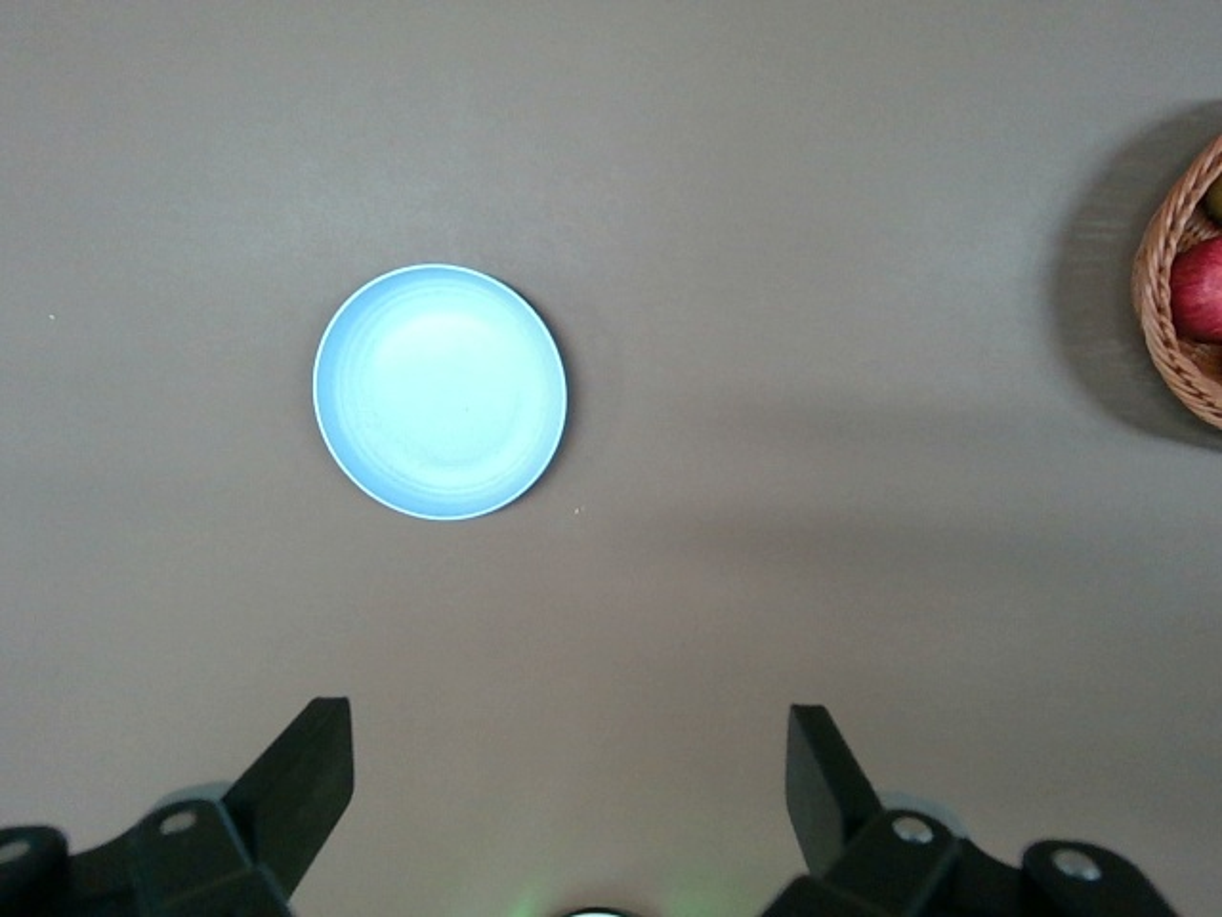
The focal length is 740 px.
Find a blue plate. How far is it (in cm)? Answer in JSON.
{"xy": [440, 373], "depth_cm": 58.9}
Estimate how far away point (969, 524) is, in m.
0.61
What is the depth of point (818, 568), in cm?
61.8
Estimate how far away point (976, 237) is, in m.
0.56
